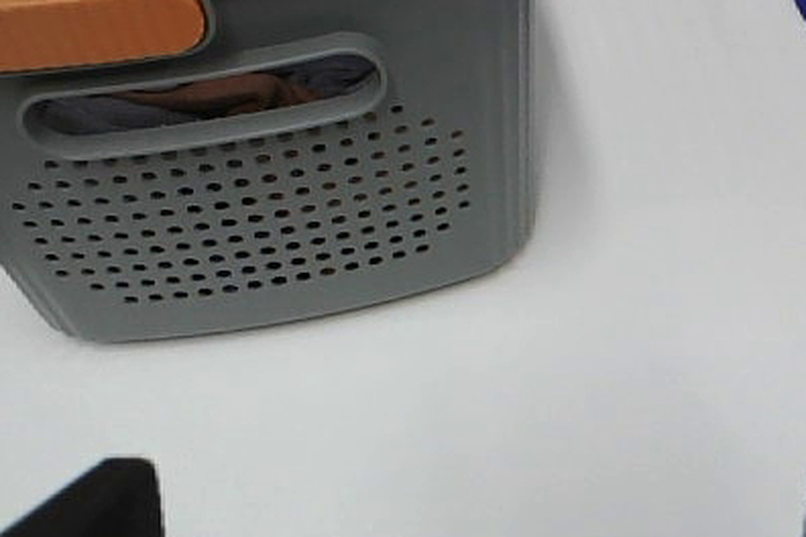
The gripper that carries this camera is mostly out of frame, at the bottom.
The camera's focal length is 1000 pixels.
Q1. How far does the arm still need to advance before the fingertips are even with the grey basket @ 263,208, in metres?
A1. Roughly 0.267 metres.

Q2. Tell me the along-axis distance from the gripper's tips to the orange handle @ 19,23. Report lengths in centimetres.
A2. Approximately 20.3 centimetres.

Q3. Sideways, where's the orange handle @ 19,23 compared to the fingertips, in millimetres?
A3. For the orange handle @ 19,23: 133 millimetres left.

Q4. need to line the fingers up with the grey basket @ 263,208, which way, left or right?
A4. Left.

